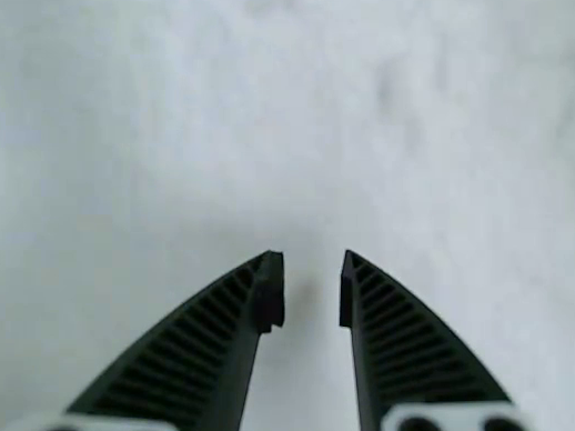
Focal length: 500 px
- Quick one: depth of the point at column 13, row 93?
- 17 cm.
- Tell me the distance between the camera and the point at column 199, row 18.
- 16 cm.
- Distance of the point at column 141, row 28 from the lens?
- 16 cm.
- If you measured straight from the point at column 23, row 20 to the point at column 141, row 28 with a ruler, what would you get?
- 4 cm.
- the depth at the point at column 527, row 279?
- 14 cm.
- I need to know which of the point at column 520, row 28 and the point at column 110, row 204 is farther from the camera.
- The point at column 110, row 204.
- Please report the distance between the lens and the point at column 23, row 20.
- 17 cm.
